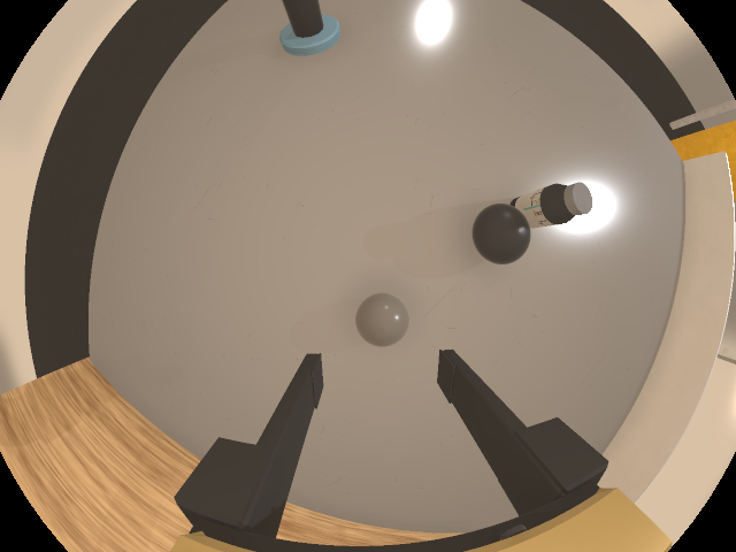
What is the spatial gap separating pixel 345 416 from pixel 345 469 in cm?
11.1

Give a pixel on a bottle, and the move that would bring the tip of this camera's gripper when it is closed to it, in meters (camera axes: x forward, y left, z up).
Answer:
(554, 204), offset (0.059, -0.172, 0.120)

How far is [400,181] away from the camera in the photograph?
27.5 centimetres

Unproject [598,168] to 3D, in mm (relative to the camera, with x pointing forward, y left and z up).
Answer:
(267, -380, 177)

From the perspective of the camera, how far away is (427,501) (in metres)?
0.317

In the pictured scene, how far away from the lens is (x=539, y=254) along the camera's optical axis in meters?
0.281

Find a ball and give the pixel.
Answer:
[382,320]

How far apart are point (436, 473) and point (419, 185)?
0.424 meters

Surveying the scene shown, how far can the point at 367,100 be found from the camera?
0.874 feet

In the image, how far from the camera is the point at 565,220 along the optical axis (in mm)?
193

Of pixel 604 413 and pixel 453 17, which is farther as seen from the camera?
pixel 604 413

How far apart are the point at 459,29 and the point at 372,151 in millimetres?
291

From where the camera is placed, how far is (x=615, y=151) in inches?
10.33

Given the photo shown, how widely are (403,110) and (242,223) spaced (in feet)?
0.799

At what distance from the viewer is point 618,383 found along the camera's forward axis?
0.299m

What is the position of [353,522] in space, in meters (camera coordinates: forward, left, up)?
(0.322, 0.028, -0.473)

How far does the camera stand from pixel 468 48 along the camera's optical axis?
0.255 m

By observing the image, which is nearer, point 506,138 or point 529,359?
point 506,138
